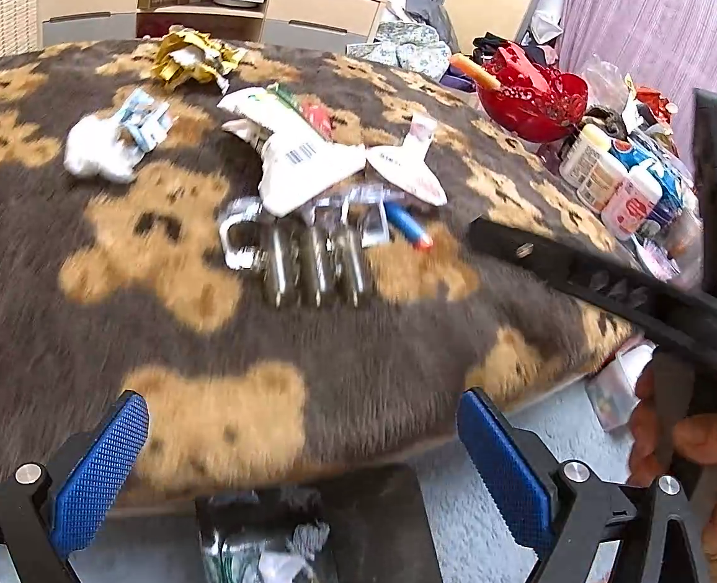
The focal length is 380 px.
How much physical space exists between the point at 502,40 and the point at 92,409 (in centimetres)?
194.6

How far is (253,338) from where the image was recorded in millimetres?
169

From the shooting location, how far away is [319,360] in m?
0.174

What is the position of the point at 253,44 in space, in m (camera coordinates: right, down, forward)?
(-0.140, -0.356, 0.453)

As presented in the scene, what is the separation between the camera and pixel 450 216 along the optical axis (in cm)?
29.3

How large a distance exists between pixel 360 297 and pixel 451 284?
7.0 cm

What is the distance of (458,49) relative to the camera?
1588 mm

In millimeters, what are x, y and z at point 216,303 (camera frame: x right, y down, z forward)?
(-67, 6, 174)

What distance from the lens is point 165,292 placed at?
166 mm

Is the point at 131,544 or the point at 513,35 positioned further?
the point at 513,35

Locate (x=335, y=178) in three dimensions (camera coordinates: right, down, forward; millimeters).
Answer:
(-11, -58, 192)

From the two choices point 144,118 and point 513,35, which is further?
point 513,35

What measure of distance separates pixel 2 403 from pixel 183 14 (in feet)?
5.261

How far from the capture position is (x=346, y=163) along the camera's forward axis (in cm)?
19.4

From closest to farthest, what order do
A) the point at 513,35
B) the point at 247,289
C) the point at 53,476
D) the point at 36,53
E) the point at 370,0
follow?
the point at 53,476, the point at 247,289, the point at 36,53, the point at 370,0, the point at 513,35

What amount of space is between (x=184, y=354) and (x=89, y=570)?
0.439 m

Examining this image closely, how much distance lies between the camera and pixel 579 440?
71.6 cm

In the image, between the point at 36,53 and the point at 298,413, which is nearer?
the point at 298,413

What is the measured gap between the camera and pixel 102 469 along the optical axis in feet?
0.230

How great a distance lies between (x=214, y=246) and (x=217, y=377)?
77mm

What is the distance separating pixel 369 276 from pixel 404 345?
0.145ft

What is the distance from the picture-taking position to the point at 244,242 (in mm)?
202

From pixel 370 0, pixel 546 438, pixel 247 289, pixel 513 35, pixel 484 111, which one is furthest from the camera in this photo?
pixel 513 35
